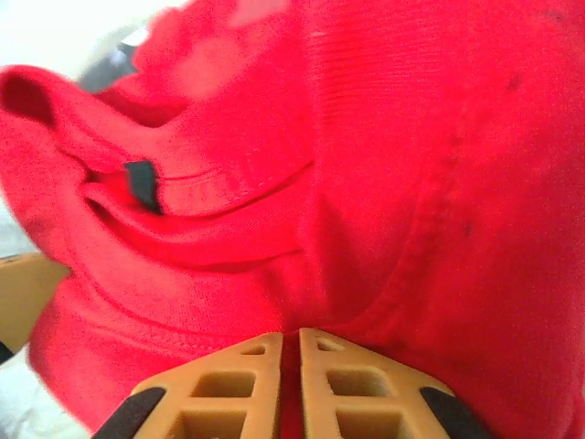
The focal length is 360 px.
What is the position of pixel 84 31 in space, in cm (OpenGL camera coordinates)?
(-12.5, 11.2, -21.6)

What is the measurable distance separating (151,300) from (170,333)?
0.013 metres

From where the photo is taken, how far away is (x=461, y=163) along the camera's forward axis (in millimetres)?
69

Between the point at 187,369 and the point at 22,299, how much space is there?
0.192 metres

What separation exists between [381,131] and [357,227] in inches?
0.84

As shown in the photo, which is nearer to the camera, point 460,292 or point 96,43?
point 460,292

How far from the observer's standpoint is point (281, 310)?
0.304ft

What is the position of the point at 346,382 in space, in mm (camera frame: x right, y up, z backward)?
(12, -34, -73)

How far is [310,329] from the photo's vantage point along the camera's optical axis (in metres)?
0.089

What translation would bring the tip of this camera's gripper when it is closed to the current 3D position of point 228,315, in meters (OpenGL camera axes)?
(-0.018, 0.007, -0.006)

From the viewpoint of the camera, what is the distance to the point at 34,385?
0.306m

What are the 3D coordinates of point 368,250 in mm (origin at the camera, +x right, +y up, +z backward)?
(17, -7, -80)

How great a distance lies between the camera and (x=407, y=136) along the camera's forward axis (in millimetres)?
74

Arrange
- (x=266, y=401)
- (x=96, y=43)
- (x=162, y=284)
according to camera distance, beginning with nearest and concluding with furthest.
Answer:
(x=266, y=401)
(x=162, y=284)
(x=96, y=43)

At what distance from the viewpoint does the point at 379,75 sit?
75 mm

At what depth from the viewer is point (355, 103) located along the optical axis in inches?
3.06

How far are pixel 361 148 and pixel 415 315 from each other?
0.124 feet

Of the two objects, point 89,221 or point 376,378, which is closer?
point 376,378

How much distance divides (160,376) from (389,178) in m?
0.061

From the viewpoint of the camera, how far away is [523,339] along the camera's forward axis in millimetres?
65

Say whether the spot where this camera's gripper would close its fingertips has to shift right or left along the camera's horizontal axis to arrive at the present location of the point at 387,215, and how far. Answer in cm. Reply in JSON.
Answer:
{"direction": "right", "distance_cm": 2.0}

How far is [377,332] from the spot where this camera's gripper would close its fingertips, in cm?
2.4

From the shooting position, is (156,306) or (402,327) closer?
(402,327)

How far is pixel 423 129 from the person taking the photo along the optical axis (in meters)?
0.072

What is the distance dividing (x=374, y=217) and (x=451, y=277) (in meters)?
0.020

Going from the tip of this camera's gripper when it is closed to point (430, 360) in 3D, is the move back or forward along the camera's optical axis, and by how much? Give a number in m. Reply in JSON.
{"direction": "back", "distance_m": 0.019}

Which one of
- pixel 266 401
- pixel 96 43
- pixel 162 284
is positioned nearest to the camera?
pixel 266 401
